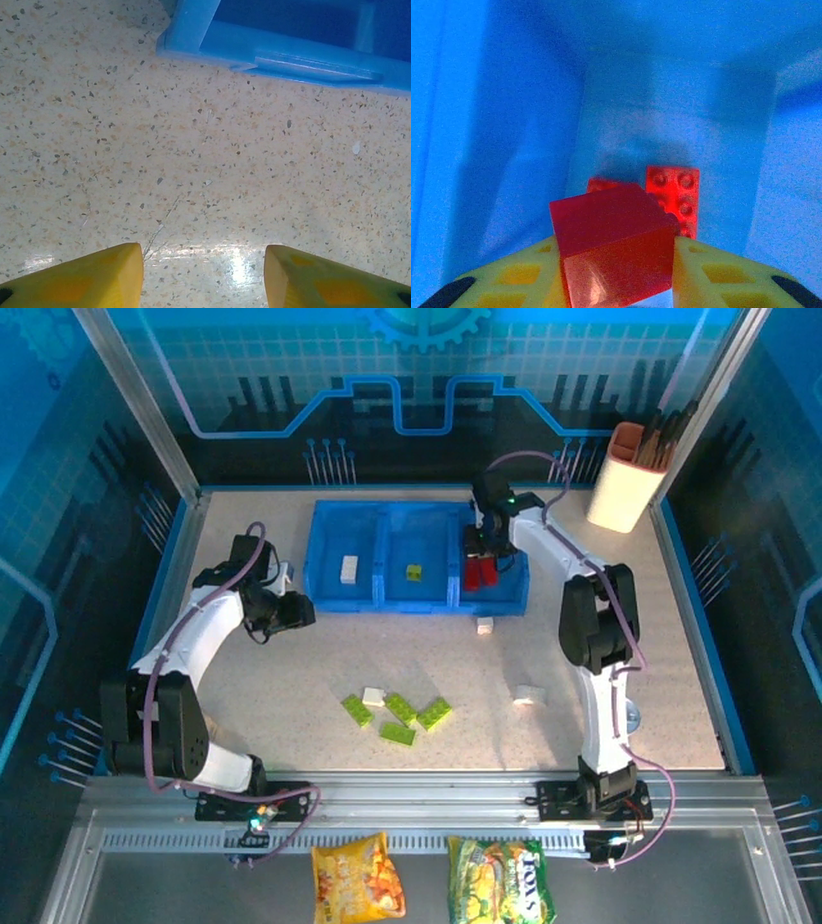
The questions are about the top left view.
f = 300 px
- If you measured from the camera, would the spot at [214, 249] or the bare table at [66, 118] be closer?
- The bare table at [66, 118].
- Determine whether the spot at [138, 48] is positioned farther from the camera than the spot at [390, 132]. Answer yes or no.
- No.
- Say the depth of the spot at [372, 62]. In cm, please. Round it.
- 15cm.
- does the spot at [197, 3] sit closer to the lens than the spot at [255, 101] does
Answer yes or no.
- Yes.
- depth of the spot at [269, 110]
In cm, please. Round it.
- 20cm.
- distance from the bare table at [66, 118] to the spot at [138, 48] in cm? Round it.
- 6cm.
